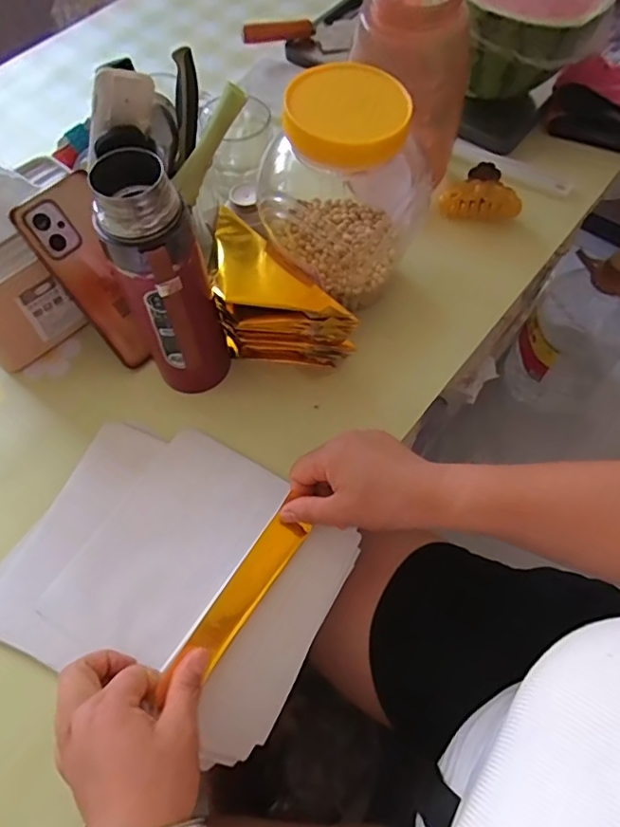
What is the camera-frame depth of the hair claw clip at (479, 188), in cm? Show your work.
Edges: (437, 204), (522, 204)
Real span parallel to the image plane ≈ 9.3 cm
Span in pixels = 522 - 437 = 85 px
Focal length ≈ 540 px
Depth = focal length × real span / span in pixels = 540 × 9.3 / 85 = 59.1 cm
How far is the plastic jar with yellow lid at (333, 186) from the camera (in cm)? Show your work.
Edges: (348, 61), (348, 309)
Real span parallel to the image plane ≈ 22.4 cm
Span in pixels = 309 - 61 = 248 px
Depth = focal length × real span / span in pixels = 540 × 22.4 / 248 = 48.8 cm
